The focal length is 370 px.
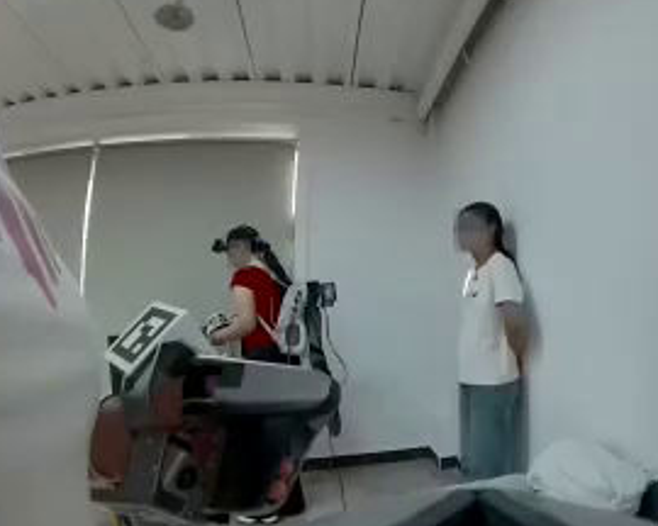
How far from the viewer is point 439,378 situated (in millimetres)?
2108

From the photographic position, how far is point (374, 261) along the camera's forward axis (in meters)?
2.265

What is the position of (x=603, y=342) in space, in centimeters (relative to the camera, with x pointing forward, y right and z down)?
(78.0, 71.9, 20.7)

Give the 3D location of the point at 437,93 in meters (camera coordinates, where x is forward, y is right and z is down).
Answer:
(2.199, 0.617, -1.088)

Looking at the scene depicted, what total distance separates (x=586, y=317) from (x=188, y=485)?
1033 mm

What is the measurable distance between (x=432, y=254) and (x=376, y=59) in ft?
4.225

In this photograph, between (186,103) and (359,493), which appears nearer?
(359,493)

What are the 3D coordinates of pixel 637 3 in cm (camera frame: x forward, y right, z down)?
(67.9, 75.5, -77.6)

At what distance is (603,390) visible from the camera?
758mm

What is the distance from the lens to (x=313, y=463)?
80.63 inches

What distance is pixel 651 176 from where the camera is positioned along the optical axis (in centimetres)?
64.7

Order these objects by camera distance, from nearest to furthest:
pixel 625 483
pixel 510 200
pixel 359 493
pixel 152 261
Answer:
pixel 625 483 < pixel 510 200 < pixel 359 493 < pixel 152 261

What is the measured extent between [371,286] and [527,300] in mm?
1141

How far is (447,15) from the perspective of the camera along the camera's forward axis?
181.2cm

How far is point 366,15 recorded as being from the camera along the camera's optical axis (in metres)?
1.919

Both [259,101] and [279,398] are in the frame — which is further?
[259,101]

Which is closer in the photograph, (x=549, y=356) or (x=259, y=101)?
(x=549, y=356)

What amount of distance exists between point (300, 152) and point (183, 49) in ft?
3.184

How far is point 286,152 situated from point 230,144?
1.223 feet

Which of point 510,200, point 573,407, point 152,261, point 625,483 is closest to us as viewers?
point 625,483

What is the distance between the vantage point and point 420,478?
5.866 ft

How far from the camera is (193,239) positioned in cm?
242.5

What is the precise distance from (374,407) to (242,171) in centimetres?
168.8
